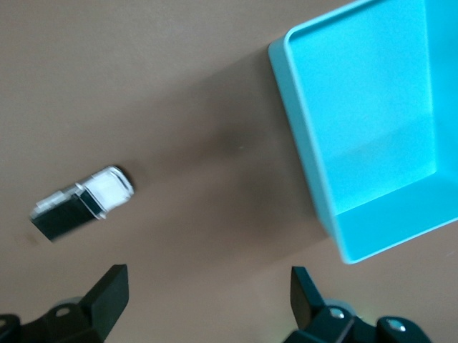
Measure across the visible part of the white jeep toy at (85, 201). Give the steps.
Physical size ≈ 13.2 cm
Opposite edges: (36, 225), (129, 181)
Apparent size = sqrt((129 - 36)^2 + (225 - 181)^2) = 103 px
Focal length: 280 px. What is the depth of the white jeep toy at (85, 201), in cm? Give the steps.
Distance = focal length * physical size / apparent size = 280 * 13.2 / 103 = 35.9 cm
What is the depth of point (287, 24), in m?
0.356
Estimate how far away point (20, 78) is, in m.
0.335
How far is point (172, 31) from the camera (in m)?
0.340
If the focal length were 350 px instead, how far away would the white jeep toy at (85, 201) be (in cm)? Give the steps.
Distance = focal length * physical size / apparent size = 350 * 13.2 / 103 = 44.9 cm
